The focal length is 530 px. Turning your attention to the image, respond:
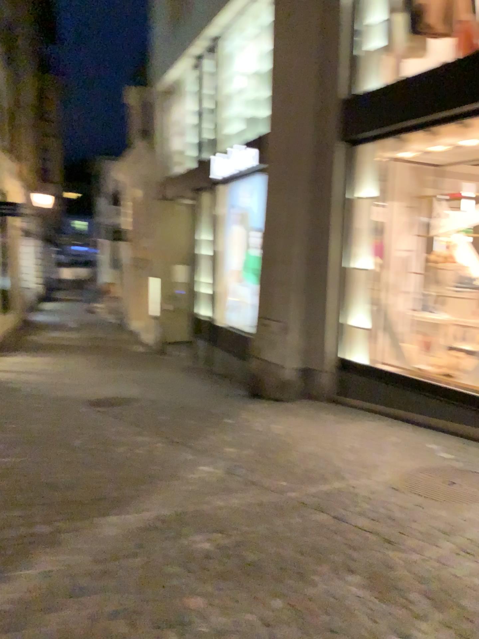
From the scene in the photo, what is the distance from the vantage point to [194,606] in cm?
219

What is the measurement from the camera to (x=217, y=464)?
409 cm

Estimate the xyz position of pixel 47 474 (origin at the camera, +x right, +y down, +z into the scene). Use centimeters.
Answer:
(-138, 117, 384)

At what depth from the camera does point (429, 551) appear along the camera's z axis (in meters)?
2.72

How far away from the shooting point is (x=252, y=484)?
3.65m

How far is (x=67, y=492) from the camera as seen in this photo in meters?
3.50

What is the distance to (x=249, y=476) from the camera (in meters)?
3.80

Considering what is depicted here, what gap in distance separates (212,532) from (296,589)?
0.70 metres

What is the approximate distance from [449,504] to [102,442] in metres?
2.88

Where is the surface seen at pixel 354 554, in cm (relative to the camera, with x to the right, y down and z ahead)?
(58, 121, 266)

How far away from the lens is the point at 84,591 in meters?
2.29

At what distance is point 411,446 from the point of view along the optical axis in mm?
4375

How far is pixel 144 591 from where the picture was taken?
230 cm

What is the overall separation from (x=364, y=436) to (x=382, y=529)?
176 centimetres

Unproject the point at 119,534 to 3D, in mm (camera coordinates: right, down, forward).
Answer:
(-640, 1194, 2865)
